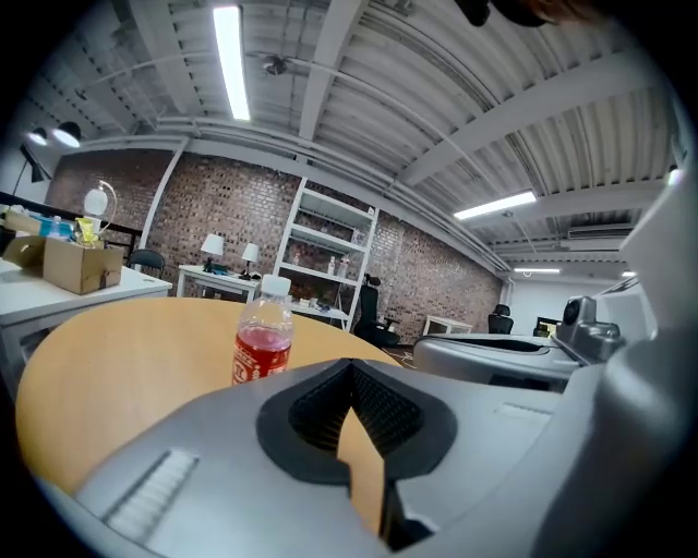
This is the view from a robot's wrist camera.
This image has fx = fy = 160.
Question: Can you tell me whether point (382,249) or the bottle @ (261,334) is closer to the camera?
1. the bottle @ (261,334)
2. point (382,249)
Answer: 1

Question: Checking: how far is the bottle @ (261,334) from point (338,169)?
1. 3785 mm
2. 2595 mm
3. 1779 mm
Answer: 2

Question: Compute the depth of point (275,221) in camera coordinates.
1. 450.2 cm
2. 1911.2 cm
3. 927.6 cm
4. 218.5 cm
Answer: 4

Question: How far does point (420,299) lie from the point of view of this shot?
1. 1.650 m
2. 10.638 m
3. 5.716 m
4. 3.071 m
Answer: 4

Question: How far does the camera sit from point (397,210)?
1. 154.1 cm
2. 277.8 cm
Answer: 2

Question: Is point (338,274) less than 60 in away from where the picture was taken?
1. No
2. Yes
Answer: 1

